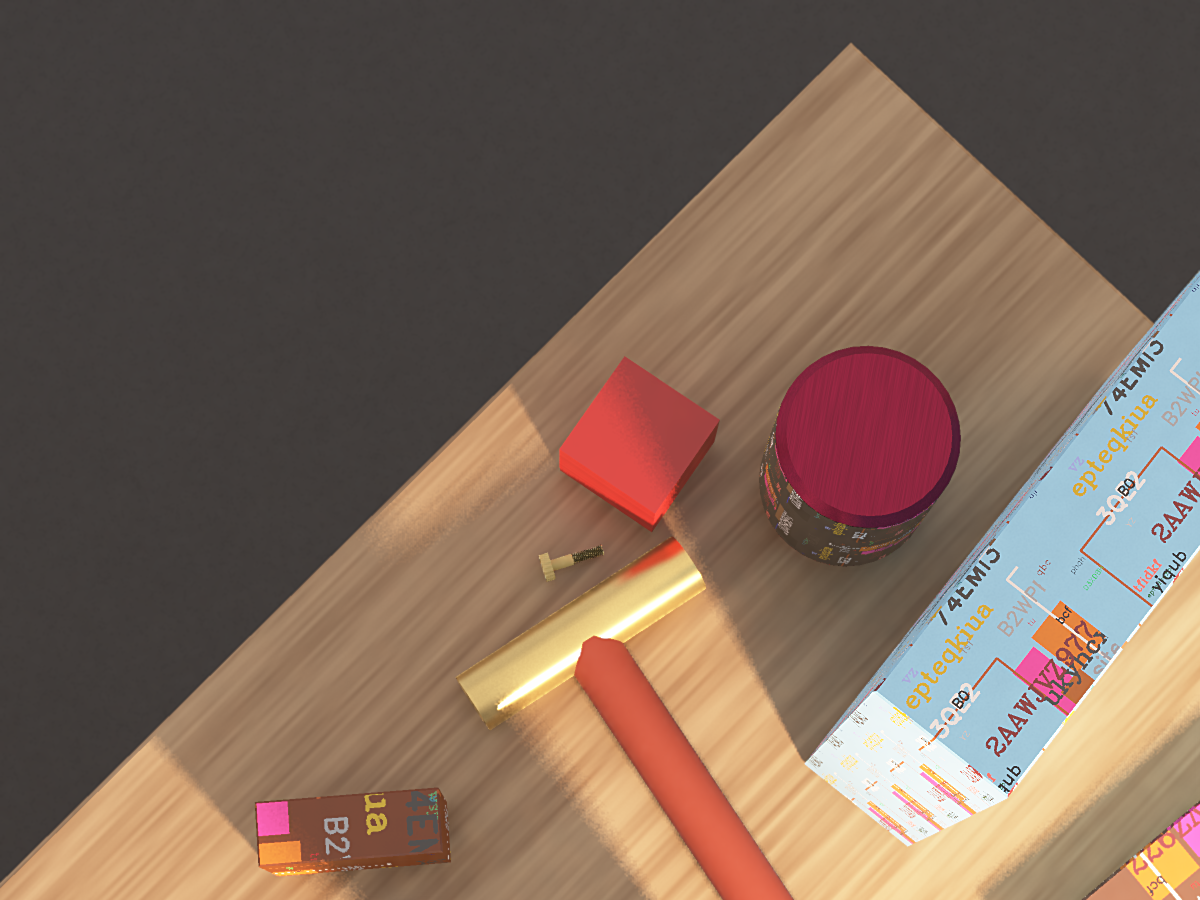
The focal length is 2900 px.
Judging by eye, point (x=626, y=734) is 122 cm from the camera.
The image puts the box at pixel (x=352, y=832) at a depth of 115 cm.
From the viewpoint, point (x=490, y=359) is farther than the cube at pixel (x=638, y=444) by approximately 101 cm.
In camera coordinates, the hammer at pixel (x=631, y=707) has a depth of 122 cm.
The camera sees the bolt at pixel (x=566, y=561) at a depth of 125 cm.
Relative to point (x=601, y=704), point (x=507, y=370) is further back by 100 cm.
